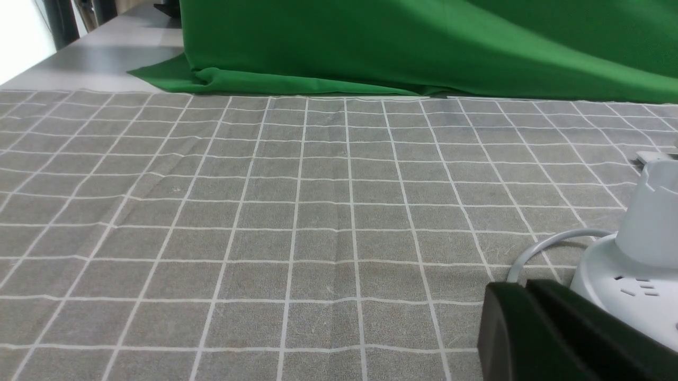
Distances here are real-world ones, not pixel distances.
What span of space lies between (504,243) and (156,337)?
0.265 metres

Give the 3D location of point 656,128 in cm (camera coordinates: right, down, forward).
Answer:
(36.2, -7.8, 55.1)

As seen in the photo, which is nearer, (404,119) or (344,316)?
(344,316)

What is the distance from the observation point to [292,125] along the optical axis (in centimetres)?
55.1

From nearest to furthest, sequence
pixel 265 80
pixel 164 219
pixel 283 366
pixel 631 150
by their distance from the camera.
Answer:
1. pixel 283 366
2. pixel 164 219
3. pixel 631 150
4. pixel 265 80

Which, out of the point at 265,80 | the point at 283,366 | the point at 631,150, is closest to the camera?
the point at 283,366

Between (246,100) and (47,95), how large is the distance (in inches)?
10.06

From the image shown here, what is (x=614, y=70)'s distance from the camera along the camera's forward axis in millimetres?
621

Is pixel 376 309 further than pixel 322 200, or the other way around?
pixel 322 200

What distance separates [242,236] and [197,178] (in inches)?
4.04

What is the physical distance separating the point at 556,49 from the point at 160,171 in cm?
49.9

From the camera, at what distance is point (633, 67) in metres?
0.631

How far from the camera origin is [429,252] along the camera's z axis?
373 millimetres

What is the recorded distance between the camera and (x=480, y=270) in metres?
0.357

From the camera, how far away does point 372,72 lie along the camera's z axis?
0.620 meters

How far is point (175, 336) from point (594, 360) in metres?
0.272

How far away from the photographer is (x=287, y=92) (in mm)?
622

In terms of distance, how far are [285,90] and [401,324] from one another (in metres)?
0.396

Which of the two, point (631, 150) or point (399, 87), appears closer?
point (631, 150)

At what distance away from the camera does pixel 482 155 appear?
1.628 feet

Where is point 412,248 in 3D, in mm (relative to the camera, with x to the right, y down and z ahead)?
(57, 41, 377)

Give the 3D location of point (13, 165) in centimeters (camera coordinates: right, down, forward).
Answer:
(-32.3, -3.1, 47.4)

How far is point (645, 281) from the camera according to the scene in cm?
30.0
